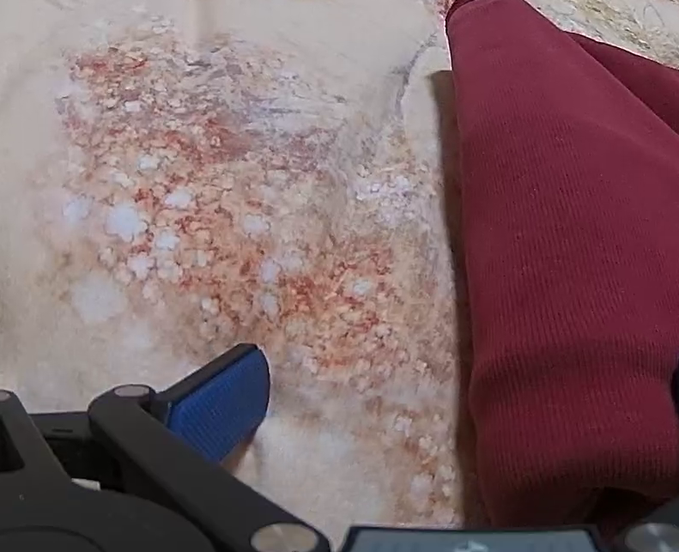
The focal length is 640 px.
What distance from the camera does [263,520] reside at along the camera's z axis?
0.236 ft

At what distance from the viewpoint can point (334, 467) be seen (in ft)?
0.463

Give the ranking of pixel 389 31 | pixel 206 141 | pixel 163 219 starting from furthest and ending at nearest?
pixel 389 31 > pixel 206 141 > pixel 163 219

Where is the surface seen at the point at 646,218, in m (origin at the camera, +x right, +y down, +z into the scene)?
(0.080, -0.014, 0.152)

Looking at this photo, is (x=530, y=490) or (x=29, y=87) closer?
(x=530, y=490)

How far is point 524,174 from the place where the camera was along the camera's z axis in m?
0.168

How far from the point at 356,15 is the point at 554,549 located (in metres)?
0.308

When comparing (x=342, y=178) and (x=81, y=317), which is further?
(x=342, y=178)

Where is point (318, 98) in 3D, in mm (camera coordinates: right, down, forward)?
(-9, -67, 237)

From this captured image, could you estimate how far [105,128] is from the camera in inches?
7.13

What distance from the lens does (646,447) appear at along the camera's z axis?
0.114 metres

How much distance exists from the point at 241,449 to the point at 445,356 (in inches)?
2.56

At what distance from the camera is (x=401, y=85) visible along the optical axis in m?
0.276

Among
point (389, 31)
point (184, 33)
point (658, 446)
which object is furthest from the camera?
point (389, 31)

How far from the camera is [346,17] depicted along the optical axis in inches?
12.22

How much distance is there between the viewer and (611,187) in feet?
0.519

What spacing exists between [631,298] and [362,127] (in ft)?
0.430

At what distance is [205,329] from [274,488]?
4.2 centimetres

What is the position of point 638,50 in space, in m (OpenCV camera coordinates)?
(0.259, -0.199, 0.493)

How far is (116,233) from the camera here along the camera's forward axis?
0.521 feet

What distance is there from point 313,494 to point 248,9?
8.62 inches

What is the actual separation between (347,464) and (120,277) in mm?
70

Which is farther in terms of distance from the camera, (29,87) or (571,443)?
(29,87)
